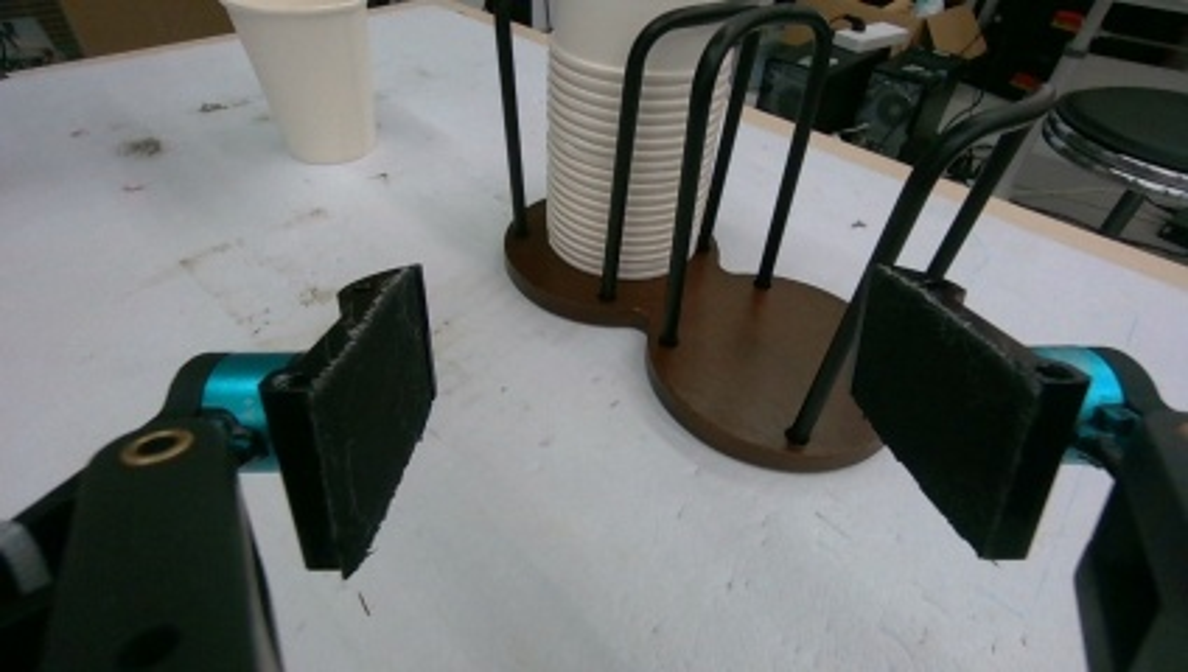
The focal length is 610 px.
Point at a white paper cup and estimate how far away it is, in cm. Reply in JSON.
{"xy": [304, 35], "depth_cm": 32.0}
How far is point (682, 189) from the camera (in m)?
0.20
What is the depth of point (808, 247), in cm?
33.2
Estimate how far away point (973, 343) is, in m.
0.08
